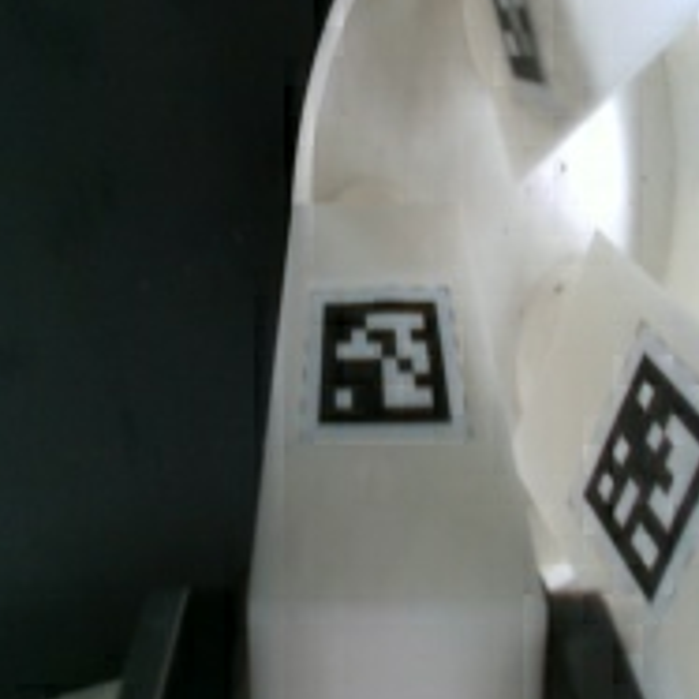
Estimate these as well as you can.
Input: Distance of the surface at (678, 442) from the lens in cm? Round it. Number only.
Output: 11
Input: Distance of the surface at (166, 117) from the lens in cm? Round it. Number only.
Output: 16
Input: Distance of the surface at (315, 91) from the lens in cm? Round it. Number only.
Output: 13
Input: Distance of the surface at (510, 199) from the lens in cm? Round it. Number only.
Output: 16
